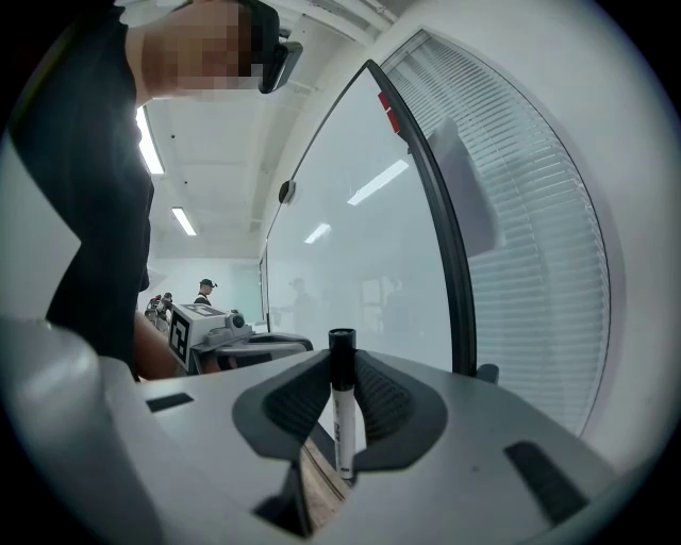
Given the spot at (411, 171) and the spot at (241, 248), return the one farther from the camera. the spot at (241, 248)
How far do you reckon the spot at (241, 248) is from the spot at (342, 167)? 525.5 centimeters
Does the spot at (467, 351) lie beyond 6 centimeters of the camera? yes
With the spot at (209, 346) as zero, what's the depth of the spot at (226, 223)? 361.7 centimeters
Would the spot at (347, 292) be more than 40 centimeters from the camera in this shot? no
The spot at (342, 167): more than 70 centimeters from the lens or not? no
